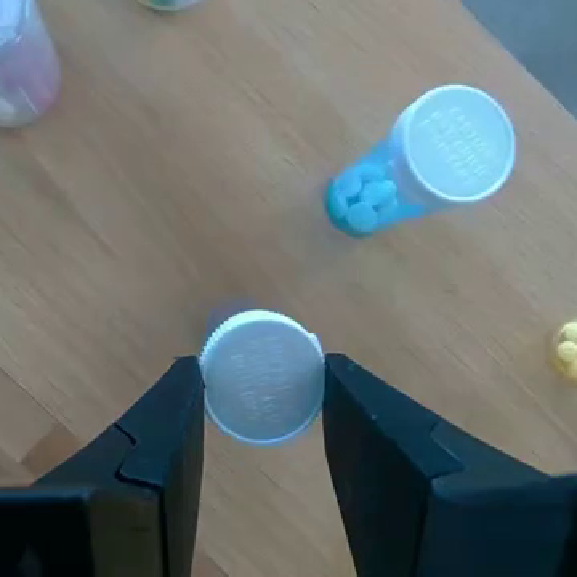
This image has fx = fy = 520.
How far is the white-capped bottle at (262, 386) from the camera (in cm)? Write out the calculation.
Actual size ≈ 2.7 cm
Edges: (262, 310), (262, 444)
Size in pixels = 444 - 310 = 134 px
Depth = focal length · actual size / size in pixels = 520 · 2.7 / 134 = 10.5 cm
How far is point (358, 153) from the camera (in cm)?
17.6
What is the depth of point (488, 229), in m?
0.179
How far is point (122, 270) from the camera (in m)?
0.165
